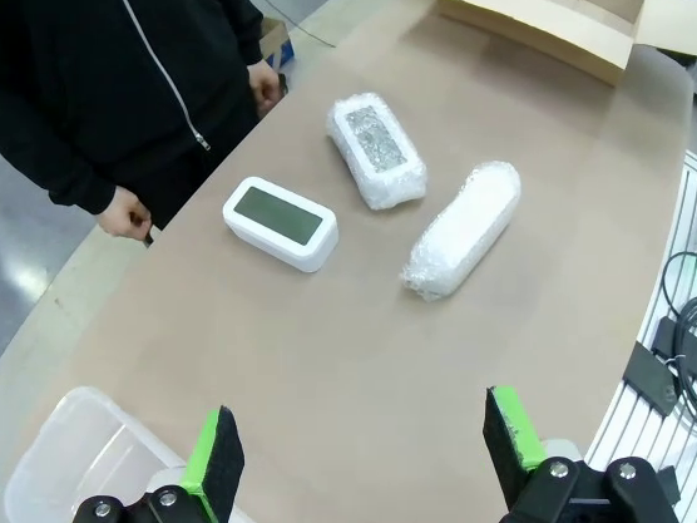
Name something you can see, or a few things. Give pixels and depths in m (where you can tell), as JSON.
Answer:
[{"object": "clear plastic bin", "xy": [75, 477]}, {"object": "bubble-wrapped clock", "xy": [375, 147], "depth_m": 0.550}, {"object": "bare white clock", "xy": [281, 222], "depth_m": 0.523}, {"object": "open cardboard box", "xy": [563, 16], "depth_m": 0.552}]

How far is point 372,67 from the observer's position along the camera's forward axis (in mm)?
685

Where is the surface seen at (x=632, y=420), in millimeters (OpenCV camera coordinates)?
(426, 232, 554)

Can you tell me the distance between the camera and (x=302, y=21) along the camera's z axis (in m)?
2.08

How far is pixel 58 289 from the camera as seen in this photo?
157.3 cm

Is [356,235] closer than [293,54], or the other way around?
[356,235]

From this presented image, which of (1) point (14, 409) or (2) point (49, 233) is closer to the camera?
(1) point (14, 409)

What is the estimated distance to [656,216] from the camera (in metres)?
0.53

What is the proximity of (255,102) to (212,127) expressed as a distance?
5.92 inches

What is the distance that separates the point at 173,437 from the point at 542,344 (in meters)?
0.44

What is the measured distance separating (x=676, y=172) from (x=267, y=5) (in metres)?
1.98

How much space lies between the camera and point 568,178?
565 mm

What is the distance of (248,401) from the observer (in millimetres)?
481

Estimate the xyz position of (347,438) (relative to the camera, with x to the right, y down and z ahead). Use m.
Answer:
(0.000, 0.187, 0.456)

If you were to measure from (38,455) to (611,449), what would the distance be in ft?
2.42

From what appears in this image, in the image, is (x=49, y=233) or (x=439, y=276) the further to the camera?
(x=49, y=233)

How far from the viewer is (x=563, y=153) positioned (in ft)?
1.91

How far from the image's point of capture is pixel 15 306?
1.57 meters
